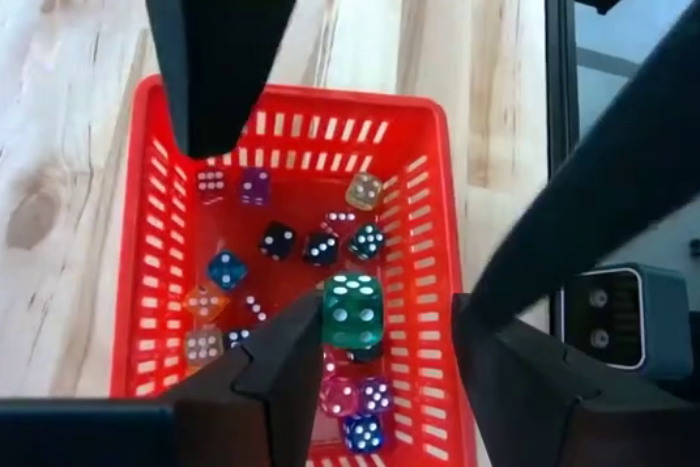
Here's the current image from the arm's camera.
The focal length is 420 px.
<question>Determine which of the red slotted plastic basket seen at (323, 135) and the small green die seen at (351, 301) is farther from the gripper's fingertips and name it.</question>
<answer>red slotted plastic basket</answer>
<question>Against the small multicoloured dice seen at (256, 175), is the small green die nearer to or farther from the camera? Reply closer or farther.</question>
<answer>closer</answer>
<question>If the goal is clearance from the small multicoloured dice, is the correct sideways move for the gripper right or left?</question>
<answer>right</answer>
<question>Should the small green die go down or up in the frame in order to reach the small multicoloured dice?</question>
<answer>up</answer>
